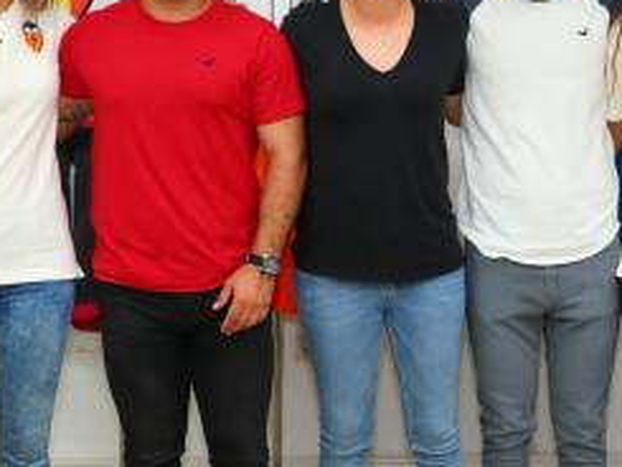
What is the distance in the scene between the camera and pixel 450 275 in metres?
2.50

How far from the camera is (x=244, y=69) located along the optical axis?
2378 millimetres

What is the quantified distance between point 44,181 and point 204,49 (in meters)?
0.40

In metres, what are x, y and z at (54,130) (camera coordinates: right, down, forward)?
(-0.48, -0.20, 2.54)

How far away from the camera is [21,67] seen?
247 cm

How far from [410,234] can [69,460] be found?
5.21 ft

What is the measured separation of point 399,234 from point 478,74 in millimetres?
346

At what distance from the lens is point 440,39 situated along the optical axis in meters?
2.43

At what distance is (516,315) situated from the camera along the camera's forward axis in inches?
98.5

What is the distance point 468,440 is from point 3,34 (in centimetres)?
172

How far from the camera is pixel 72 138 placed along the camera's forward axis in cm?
267

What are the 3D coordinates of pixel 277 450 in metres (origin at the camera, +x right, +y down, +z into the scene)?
(-0.08, 0.56, 3.45)

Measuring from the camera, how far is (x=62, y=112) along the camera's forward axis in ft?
8.41

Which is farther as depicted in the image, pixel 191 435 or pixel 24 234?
pixel 191 435

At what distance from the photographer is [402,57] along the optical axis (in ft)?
7.91

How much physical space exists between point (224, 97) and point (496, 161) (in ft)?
1.71

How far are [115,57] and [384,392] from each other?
1.46 m

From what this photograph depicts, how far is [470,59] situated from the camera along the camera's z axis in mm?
2500

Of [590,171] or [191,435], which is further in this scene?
[191,435]

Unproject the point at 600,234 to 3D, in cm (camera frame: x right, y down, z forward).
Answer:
(55, 0, 245)
